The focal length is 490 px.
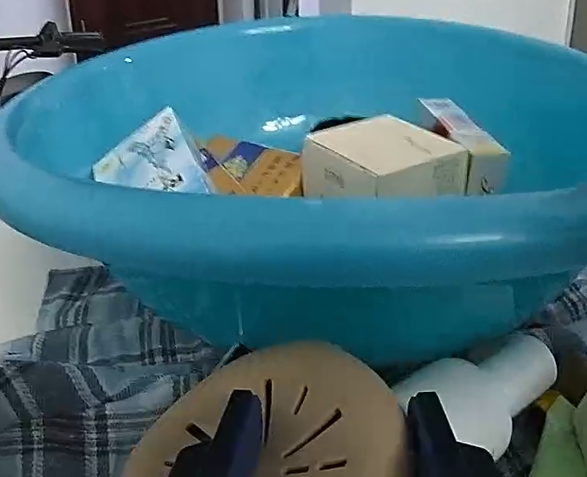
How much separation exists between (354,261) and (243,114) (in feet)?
0.908

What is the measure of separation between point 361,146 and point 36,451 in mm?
186

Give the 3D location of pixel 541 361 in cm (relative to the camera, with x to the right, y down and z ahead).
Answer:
(9.0, 4.4, 15.8)

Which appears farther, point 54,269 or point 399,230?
point 54,269

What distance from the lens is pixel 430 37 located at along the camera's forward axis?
34.0 cm

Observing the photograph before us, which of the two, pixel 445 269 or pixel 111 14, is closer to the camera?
pixel 445 269

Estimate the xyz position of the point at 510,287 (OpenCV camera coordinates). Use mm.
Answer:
(59, 13, 125)

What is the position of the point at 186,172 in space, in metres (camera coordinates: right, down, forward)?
(-0.048, -0.030, 0.215)

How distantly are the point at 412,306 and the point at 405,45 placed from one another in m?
0.282

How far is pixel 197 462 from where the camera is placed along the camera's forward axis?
0.276 ft

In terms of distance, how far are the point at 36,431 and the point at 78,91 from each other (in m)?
0.191

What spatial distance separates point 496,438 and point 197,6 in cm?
416.0

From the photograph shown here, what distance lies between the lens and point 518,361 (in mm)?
156

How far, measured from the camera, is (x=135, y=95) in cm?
29.7

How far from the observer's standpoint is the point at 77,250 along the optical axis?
10.5 cm

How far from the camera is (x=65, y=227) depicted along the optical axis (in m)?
0.105

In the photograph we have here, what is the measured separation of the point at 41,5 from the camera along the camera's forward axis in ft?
8.060

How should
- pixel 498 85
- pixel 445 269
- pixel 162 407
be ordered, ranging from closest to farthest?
pixel 445 269
pixel 162 407
pixel 498 85

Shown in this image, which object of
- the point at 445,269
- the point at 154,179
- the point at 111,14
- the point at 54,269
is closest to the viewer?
the point at 445,269

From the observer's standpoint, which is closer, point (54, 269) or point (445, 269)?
point (445, 269)

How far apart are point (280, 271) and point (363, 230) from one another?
0.69 inches

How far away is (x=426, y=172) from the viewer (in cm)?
20.9

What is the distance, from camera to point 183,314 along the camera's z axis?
16.3cm
